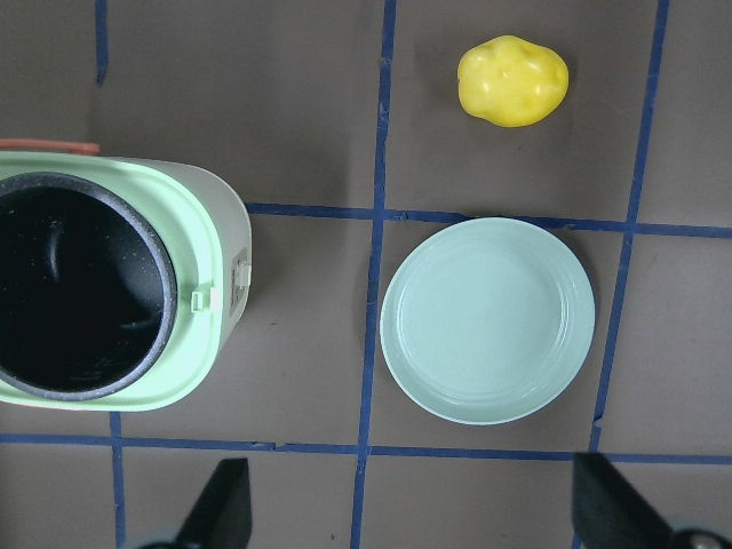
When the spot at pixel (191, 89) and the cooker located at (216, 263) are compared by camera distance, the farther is the spot at pixel (191, 89).
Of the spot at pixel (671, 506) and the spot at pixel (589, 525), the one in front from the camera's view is the spot at pixel (589, 525).
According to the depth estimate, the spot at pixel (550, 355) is 516 mm from the camera.
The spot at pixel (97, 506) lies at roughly 544 mm from the camera.
